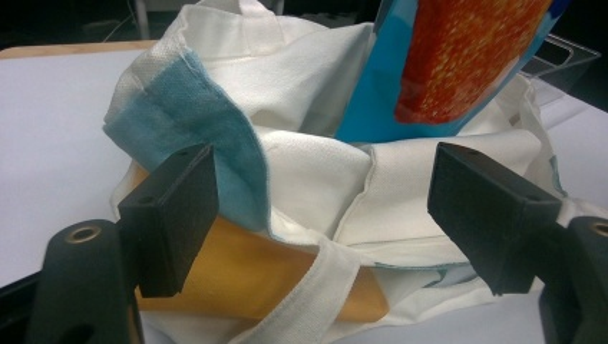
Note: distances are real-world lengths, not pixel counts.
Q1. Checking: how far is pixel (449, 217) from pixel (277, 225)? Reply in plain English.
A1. They're about 77 mm apart.

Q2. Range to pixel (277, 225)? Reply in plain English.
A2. Approximately 146 mm.

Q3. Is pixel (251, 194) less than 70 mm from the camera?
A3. No.

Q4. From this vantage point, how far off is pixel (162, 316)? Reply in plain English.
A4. 158 mm or so.

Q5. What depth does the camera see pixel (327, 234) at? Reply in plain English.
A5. Depth: 181 mm.

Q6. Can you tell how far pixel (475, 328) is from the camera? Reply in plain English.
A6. Close to 212 mm.

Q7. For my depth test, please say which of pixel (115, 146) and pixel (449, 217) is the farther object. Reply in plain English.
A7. My answer is pixel (115, 146).

